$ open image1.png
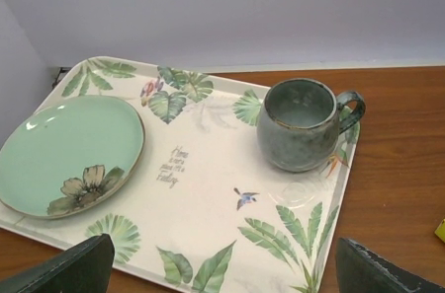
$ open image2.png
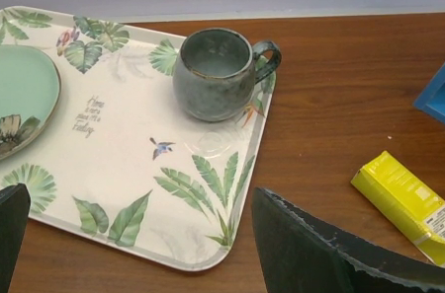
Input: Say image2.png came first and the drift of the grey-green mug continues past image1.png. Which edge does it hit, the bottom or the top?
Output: the bottom
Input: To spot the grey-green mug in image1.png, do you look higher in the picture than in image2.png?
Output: no
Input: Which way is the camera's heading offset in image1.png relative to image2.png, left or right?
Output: left
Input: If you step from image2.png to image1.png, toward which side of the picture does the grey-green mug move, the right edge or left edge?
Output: right edge
